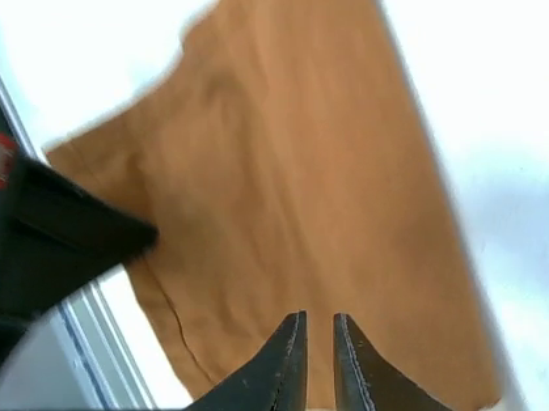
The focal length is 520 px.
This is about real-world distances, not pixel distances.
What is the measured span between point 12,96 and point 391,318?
0.35 metres

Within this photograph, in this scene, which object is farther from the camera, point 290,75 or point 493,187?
point 290,75

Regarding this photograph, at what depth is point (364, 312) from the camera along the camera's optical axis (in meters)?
0.20

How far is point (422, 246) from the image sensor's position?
0.18m

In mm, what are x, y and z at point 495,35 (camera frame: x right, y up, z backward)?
(68, 53, -155)

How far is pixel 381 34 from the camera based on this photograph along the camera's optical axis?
17.9 centimetres

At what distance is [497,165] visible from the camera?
6.37 inches

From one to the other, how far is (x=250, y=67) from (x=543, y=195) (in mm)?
130

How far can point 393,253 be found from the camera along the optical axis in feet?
0.63

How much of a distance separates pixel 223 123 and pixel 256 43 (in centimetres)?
4.1

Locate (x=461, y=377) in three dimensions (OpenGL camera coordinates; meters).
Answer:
(0.069, -0.063, -0.181)

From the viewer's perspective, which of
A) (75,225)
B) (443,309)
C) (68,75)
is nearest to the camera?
(443,309)

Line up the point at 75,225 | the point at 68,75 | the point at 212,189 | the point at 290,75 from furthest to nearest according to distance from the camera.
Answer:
the point at 68,75 → the point at 212,189 → the point at 75,225 → the point at 290,75

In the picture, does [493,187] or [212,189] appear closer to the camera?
[493,187]

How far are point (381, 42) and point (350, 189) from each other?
0.06m

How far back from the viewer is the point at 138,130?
0.29 m

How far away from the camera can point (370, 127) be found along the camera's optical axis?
0.617 feet

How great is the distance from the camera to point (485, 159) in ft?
0.54

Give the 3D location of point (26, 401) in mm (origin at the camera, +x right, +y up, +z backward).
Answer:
(-241, -192, -518)

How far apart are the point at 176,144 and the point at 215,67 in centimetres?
4.8

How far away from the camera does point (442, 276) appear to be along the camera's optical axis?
7.10 inches

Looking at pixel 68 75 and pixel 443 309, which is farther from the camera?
pixel 68 75

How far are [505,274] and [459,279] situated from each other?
16 millimetres
